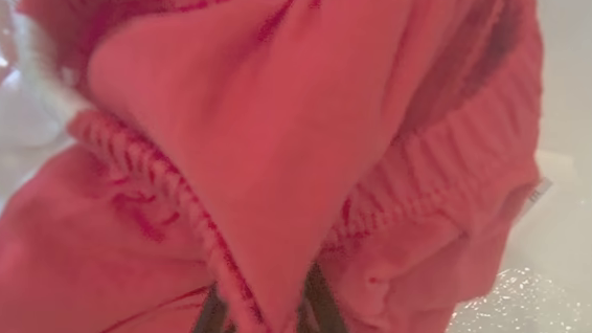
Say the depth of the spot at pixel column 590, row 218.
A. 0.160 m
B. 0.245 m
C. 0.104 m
A
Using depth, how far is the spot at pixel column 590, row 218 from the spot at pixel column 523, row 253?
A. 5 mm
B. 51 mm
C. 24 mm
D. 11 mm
C
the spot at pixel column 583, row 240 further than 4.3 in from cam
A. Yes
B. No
A
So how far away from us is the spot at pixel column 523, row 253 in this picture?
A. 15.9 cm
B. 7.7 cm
A
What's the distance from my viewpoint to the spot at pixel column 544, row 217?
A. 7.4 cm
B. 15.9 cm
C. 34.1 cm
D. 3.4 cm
B
